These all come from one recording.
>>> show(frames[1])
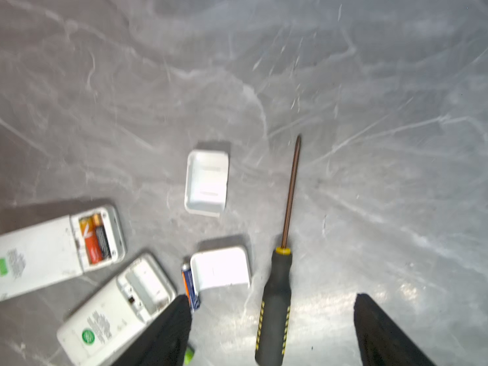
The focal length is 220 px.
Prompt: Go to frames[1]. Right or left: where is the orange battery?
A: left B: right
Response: A: left

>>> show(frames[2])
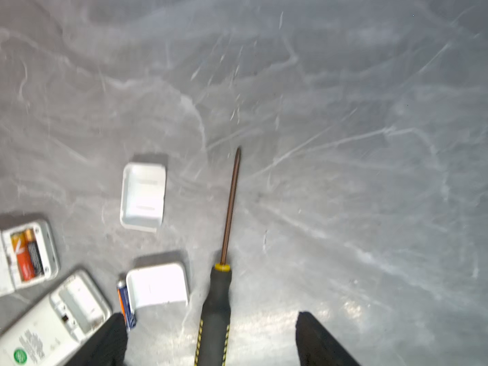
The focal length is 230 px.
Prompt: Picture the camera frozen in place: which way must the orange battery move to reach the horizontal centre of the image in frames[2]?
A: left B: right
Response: B: right

